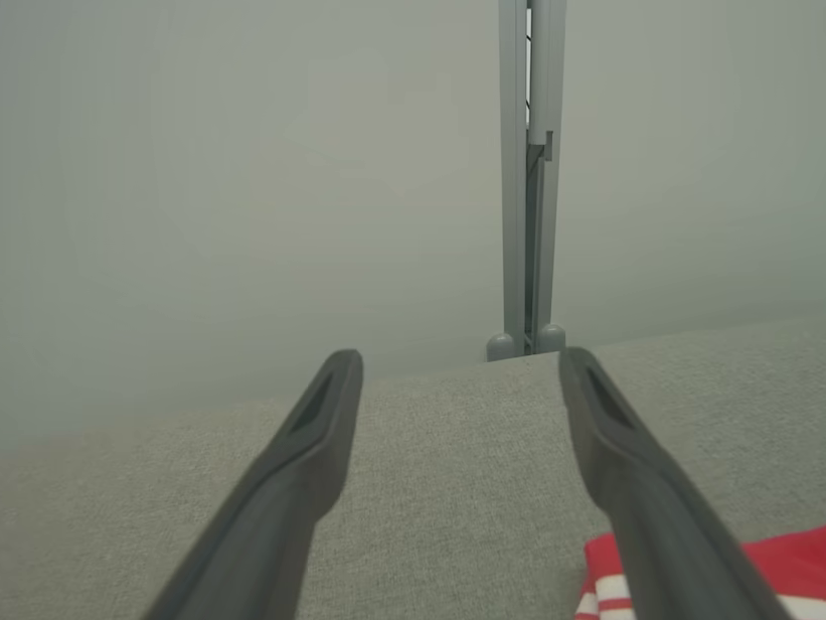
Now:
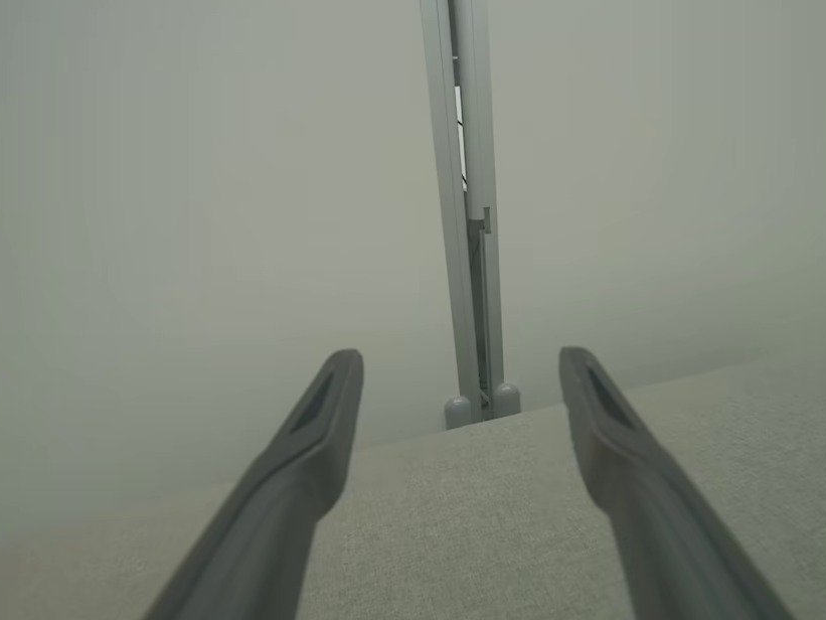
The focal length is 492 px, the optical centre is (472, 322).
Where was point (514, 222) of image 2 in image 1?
[577, 151]
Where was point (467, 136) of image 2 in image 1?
[535, 55]
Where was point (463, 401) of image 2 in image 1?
[506, 338]
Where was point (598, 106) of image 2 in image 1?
[680, 23]
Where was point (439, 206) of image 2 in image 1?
[498, 128]
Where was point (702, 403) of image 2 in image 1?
[781, 347]
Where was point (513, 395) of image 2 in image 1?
[559, 335]
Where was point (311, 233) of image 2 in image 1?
[363, 149]
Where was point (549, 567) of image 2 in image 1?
hidden
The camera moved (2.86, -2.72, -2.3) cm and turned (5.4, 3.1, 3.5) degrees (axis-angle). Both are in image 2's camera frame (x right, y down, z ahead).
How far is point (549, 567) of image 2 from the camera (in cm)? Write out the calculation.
Same point in image 1: hidden, so can't triangulate
Depth by eye ≈ 26.8 cm
